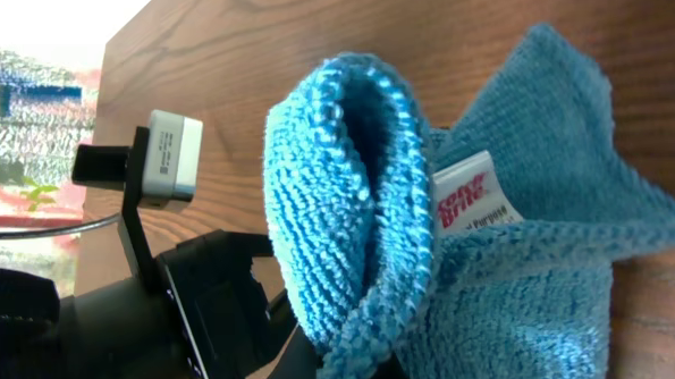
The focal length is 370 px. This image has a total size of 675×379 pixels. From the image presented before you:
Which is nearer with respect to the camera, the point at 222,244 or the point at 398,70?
the point at 222,244

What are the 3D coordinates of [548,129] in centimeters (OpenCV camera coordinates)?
(8.4, -2.4, 14.6)

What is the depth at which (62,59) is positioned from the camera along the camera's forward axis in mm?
870

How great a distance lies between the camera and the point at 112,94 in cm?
64.7

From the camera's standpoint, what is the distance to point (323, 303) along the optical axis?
0.074m

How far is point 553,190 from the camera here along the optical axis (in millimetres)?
143

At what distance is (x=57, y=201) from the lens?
34.54 inches

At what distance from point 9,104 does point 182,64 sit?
651mm

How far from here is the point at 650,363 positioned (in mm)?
127

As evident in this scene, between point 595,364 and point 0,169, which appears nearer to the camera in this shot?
point 595,364

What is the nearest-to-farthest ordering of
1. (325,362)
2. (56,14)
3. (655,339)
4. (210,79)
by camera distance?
(325,362)
(655,339)
(210,79)
(56,14)

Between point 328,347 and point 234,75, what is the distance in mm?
329

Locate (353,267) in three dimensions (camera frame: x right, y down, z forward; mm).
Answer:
(3, 16, 75)

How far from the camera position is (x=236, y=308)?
159mm

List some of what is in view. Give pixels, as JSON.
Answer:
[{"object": "white label", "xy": [469, 194]}]

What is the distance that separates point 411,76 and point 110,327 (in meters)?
0.190

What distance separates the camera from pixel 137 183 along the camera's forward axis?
6.37 inches

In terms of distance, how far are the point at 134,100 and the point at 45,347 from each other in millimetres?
507
